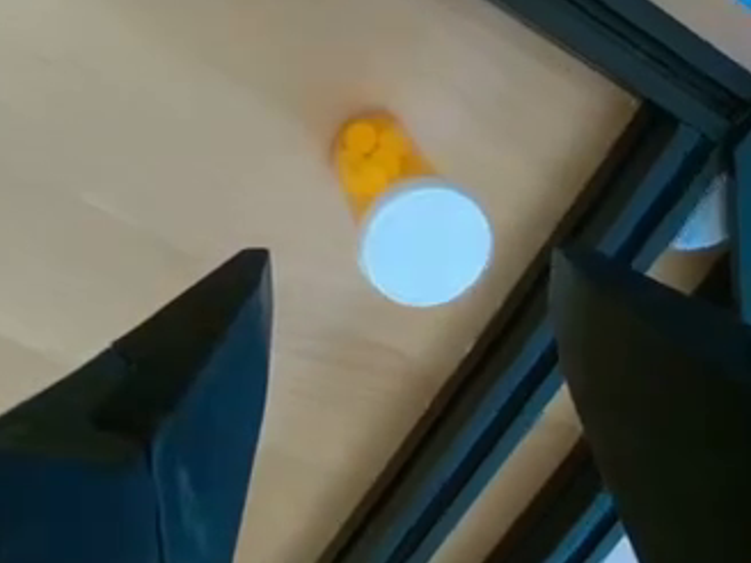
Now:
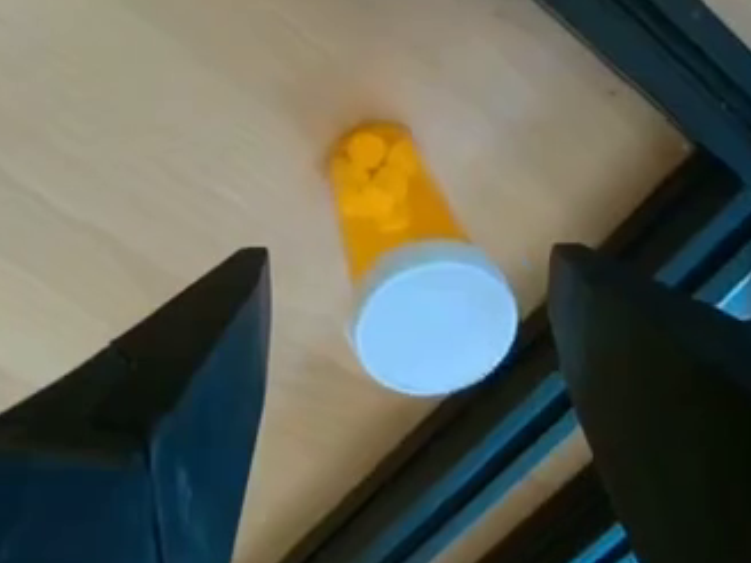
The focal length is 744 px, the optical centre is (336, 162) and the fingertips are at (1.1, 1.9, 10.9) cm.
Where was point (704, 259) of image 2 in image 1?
[661, 194]
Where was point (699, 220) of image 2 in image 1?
[649, 160]
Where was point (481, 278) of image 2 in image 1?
[457, 199]
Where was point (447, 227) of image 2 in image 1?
[429, 173]
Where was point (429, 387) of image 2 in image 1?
[426, 302]
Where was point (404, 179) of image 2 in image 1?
[396, 157]
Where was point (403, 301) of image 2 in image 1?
[397, 224]
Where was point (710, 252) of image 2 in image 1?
[666, 187]
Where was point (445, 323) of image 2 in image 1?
[433, 239]
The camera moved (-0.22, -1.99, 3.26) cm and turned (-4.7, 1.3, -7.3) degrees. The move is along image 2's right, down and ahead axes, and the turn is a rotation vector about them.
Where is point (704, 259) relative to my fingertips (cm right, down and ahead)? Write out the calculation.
Match in image 1: (661, 194)
Lens distortion: small
Corrected for the turn = (661, 194) rotated by (4.7, -1.3, 7.3) degrees = (638, 173)
Shift in y = 173 - 259 = -86 px
Pixels from centre = 173 - 162 = 11 px
Depth = (focal length * move down - pixels from centre * move ahead) / shift = (744 * (-1.99) - 11 * 3.26) / (-86) = (-1480.56 - 35.86) / (-86) = -1516.42 / (-86) = 17.6 cm
Right of the camera = (x - centre x) * depth / focal length = (704 - 336) * 17.6 / 744 = 8.7 cm
Down from the camera = (y - centre y) * depth / focal length = (259 - 162) * 17.6 / 744 = 2.3 cm
From the fingertips = (right, down, depth) - fingertips = (8.7, 2.3, 17.6) - (1.1, 1.9, 10.9) = (7.6, 0.4, 6.7) cm
If I closed now, would that point be between the fingertips? no
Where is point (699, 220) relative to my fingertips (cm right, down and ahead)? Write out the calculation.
Match in image 1: (649, 160)
Lens distortion: small
Corrected for the turn = (649, 160) rotated by (4.7, -1.3, 7.3) degrees = (631, 138)
Shift in y = 138 - 220 = -82 px
Pixels from centre = 138 - 162 = -24 px
Depth = (focal length * move down - pixels from centre * move ahead) / shift = (744 * (-1.99) - (-24) * 3.26) / (-82) = (-1480.56 - (-78.24)) / (-82) = -1402.32 / (-82) = 17.1 cm
Right of the camera = (x - centre x) * depth / focal length = (699 - 336) * 17.1 / 744 = 8.3 cm
Down from the camera = (y - centre y) * depth / focal length = (220 - 162) * 17.1 / 744 = 1.3 cm
From the fingertips = (right, down, depth) - fingertips = (8.3, 1.3, 17.1) - (1.1, 1.9, 10.9) = (7.2, -0.6, 6.2) cm
If I closed now, would that point be between the fingertips? no
